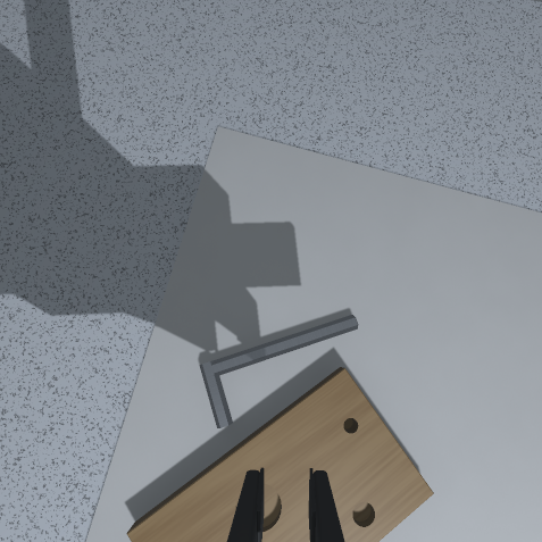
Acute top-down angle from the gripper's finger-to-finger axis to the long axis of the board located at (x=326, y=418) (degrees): 36
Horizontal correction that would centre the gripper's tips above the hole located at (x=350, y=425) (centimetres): 4
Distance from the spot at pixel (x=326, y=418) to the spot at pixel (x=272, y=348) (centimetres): 4
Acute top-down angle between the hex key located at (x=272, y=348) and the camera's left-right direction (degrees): 18
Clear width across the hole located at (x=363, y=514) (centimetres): 1
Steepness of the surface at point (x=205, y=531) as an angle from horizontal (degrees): 0
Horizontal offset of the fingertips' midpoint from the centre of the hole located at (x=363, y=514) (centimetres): 5
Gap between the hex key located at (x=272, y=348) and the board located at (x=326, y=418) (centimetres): 1
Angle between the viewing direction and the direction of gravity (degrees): 12
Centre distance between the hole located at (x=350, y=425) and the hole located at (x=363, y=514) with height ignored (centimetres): 4
